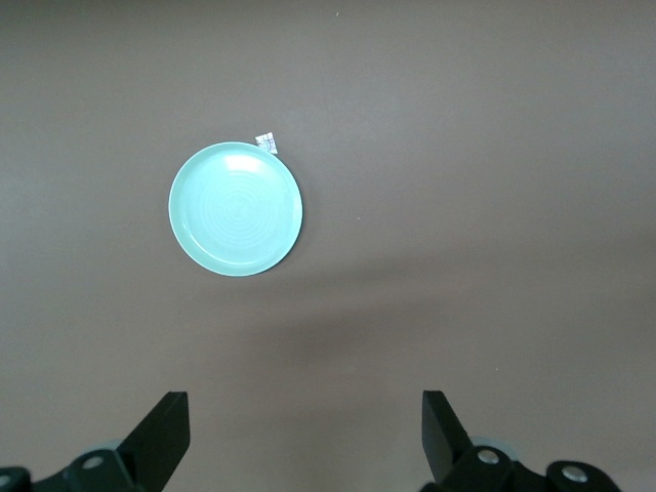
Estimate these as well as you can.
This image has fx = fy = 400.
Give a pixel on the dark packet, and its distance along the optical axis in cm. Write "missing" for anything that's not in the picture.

missing

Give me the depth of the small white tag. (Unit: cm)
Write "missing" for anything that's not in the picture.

55.2

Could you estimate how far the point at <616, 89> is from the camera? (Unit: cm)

53.3

